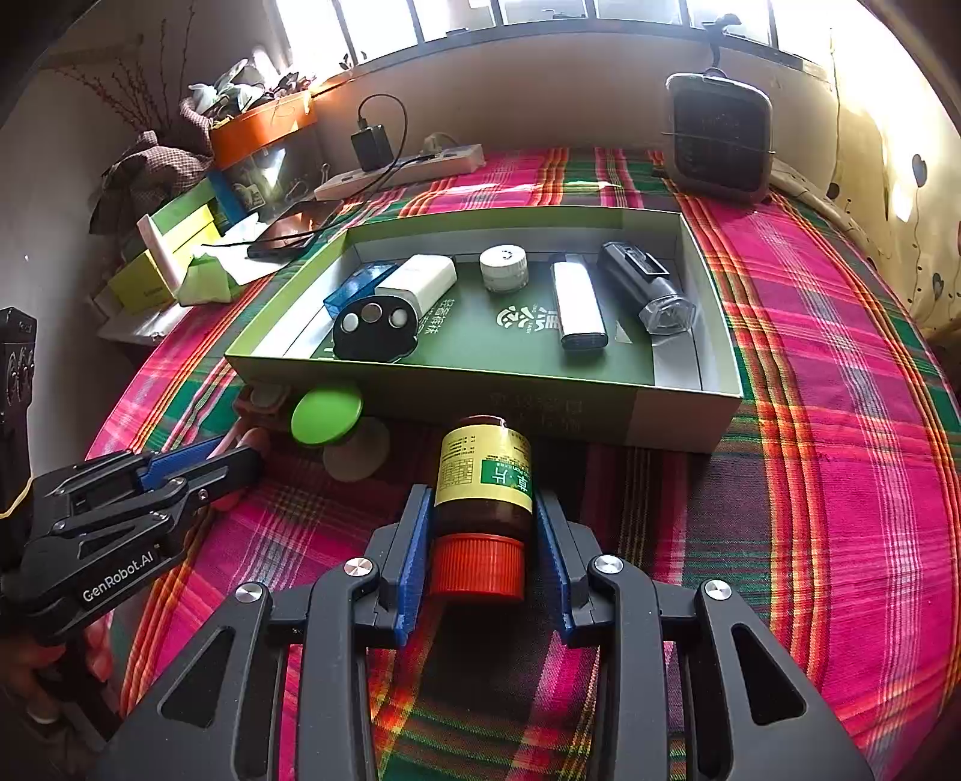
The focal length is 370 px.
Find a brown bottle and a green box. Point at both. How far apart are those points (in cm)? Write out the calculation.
Brown bottle: at (482, 524), depth ≈ 9.9 cm
Green box: at (662, 392), depth ≈ 10.5 cm
Difference across the image ≈ 6.7 cm
Depth difference = 10.5 − 9.9 = 0.6 cm
Total distance = √(difference across the image² + depth difference²) = √(6.7² + 0.6²) = 6.7 cm
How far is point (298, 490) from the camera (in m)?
0.150
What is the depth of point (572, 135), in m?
0.437
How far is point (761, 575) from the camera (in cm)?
8.9
